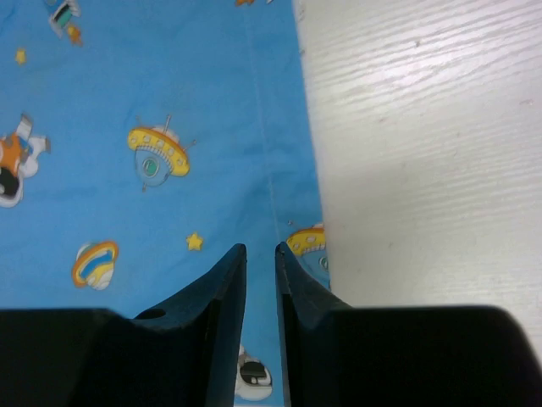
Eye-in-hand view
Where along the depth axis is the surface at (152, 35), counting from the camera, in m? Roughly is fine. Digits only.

0.22

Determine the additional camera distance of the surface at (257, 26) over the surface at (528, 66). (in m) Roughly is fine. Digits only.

0.03

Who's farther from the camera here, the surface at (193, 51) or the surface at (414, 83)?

surface at (193, 51)

